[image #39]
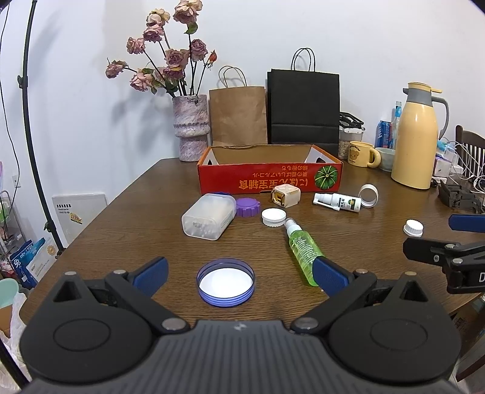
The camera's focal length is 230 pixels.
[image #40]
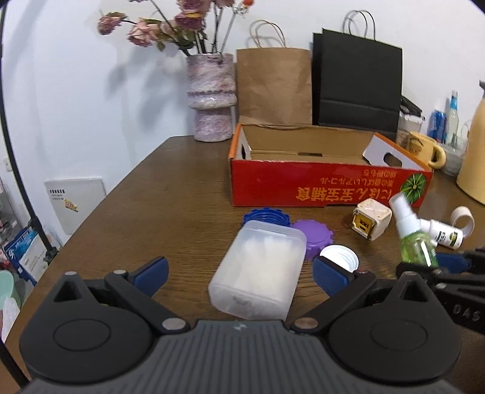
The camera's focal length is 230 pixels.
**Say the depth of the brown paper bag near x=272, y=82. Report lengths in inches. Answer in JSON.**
{"answer_in": 21.6}

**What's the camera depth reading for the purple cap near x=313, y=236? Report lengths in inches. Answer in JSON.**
{"answer_in": 9.2}

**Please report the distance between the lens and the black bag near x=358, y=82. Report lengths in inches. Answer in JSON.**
{"answer_in": 19.0}

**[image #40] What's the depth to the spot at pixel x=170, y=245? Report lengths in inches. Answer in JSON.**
{"answer_in": 10.0}

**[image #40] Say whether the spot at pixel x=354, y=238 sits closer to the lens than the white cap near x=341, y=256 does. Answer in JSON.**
{"answer": false}

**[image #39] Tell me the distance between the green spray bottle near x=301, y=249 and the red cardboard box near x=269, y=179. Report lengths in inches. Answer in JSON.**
{"answer_in": 9.6}

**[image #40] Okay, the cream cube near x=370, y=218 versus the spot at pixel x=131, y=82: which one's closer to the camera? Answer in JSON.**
{"answer": "cream cube near x=370, y=218"}

